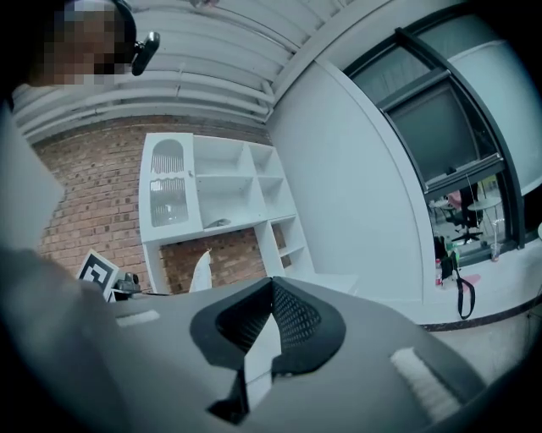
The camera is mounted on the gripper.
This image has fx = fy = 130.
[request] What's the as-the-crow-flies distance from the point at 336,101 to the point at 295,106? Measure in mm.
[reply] 503
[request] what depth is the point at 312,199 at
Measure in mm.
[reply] 1176
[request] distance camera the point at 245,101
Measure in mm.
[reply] 1077
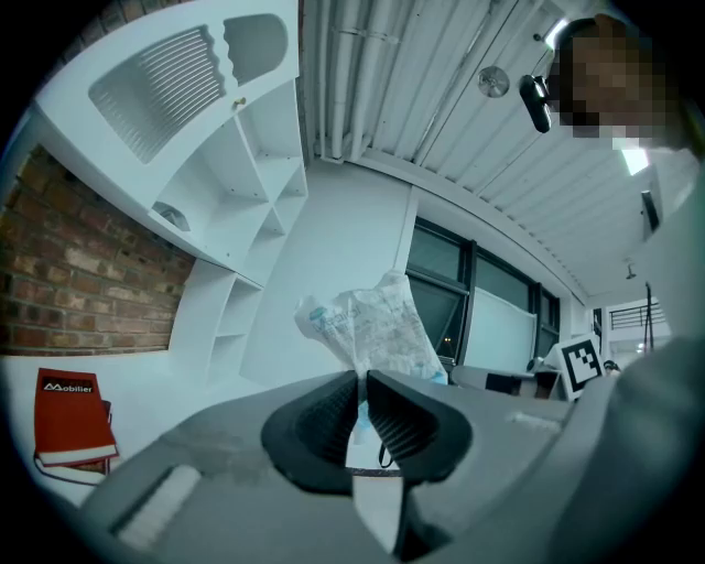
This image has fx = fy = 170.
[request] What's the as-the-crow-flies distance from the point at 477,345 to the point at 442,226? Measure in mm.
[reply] 1451
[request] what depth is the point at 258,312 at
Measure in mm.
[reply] 1019
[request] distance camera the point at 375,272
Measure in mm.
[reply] 1240
